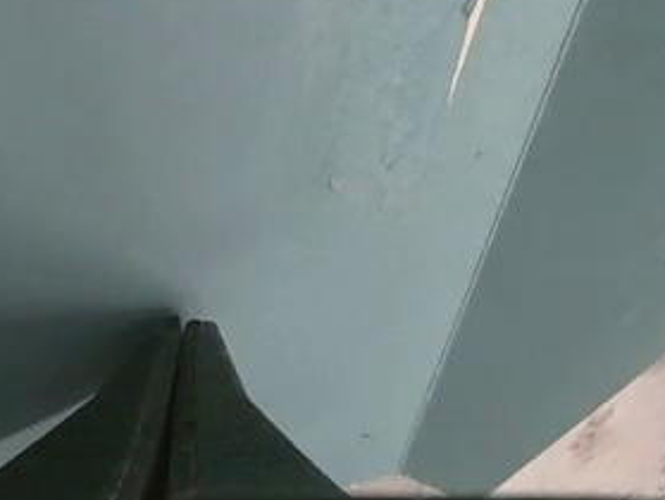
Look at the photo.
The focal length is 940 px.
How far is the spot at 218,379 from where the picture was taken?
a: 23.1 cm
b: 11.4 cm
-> b
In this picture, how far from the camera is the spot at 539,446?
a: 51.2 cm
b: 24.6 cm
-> b
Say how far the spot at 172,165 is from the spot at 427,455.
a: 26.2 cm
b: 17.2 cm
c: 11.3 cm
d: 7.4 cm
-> c
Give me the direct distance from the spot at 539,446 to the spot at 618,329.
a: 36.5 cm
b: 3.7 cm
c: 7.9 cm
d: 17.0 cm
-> b
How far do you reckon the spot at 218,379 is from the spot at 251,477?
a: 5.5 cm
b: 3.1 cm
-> b
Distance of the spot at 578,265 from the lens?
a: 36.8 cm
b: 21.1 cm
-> b
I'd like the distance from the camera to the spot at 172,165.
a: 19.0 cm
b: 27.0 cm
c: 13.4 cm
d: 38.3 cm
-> c
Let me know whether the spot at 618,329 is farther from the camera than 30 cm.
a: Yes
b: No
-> b
